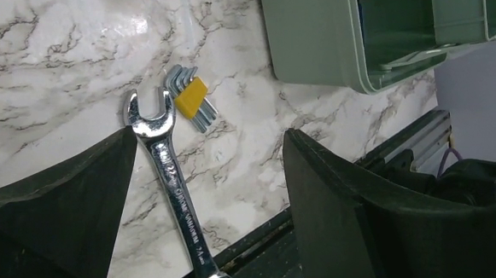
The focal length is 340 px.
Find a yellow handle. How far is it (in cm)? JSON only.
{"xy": [189, 100], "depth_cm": 28.3}
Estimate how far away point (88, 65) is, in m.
0.24
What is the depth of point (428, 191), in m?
0.46
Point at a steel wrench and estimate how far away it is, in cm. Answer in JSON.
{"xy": [153, 131], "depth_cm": 25.9}
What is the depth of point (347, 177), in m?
0.09
